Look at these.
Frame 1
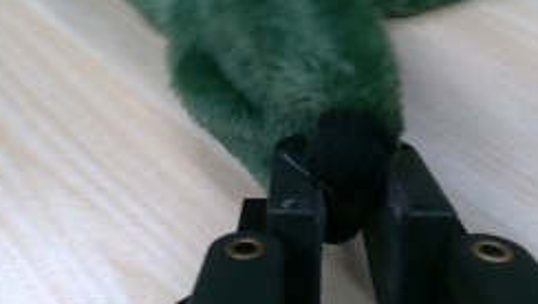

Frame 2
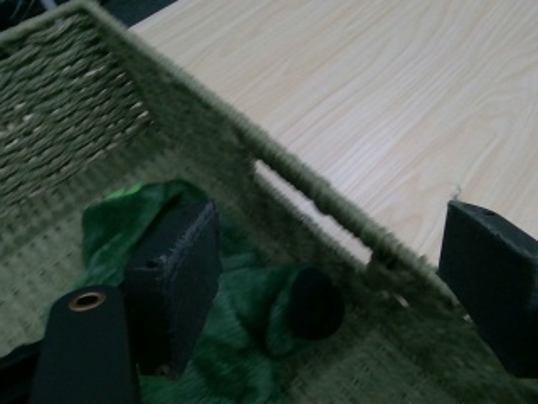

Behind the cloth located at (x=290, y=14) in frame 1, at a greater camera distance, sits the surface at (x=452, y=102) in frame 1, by 0.043 m.
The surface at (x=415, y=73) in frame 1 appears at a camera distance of 0.137 m.
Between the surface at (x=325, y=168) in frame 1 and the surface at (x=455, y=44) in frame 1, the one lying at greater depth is the surface at (x=455, y=44) in frame 1.
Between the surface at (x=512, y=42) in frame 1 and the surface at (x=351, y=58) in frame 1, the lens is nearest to the surface at (x=351, y=58) in frame 1.
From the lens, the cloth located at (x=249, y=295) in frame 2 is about 0.183 m away.
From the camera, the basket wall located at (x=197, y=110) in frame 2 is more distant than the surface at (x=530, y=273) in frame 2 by 0.134 m.
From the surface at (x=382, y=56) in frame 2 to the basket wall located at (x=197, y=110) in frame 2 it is 0.243 m.
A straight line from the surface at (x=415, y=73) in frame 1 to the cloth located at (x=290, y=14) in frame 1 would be 0.062 m long.
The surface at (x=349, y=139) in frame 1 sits 0.080 m from the camera.
